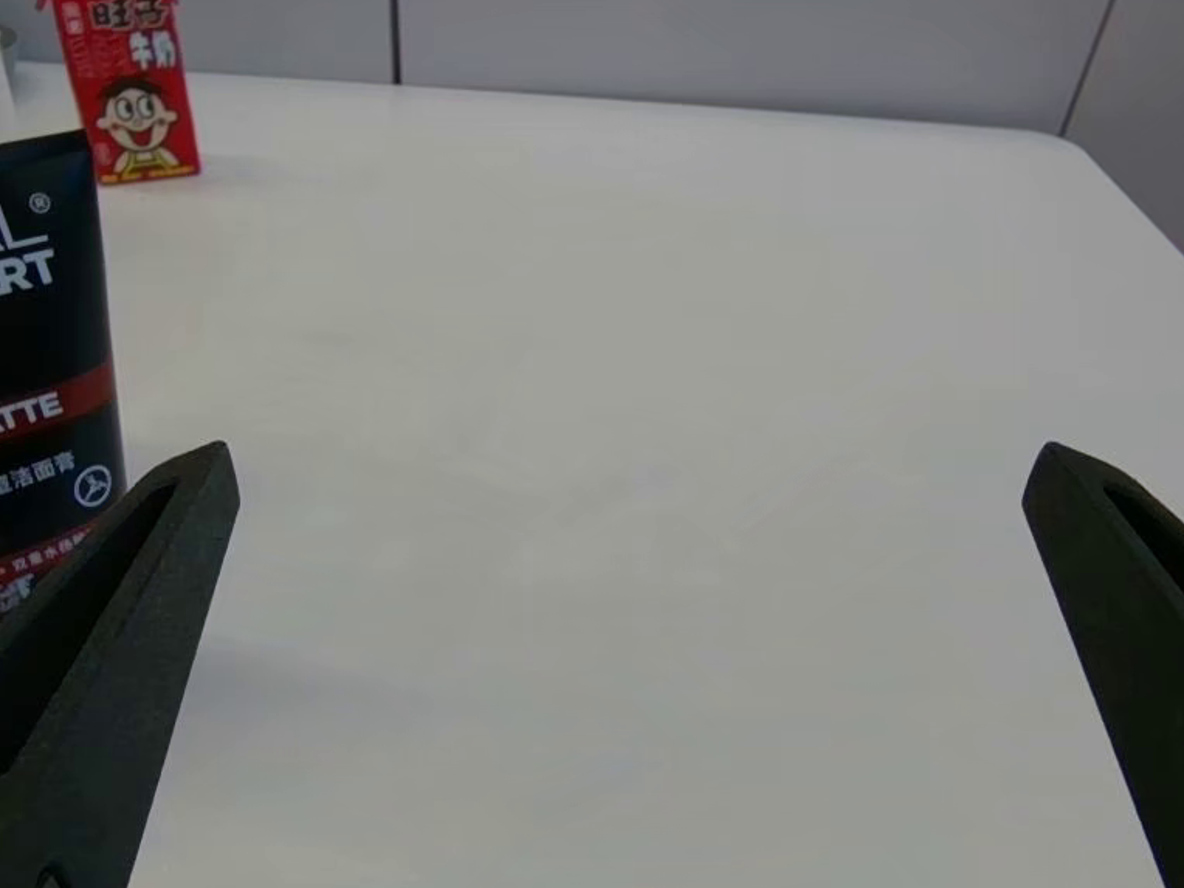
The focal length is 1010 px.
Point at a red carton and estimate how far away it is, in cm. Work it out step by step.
Position in the image: (109, 2)
Edges: (69, 80), (180, 63)
Span in pixels = sqrt((180 - 69)^2 + (80 - 63)^2) = 112 px
Real span ≈ 5.6 cm
Distance = focal length * real span / span in pixels = 1010 * 5.6 / 112 = 50.5 cm
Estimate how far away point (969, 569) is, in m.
0.334
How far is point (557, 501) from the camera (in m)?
0.351
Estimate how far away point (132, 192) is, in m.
0.533
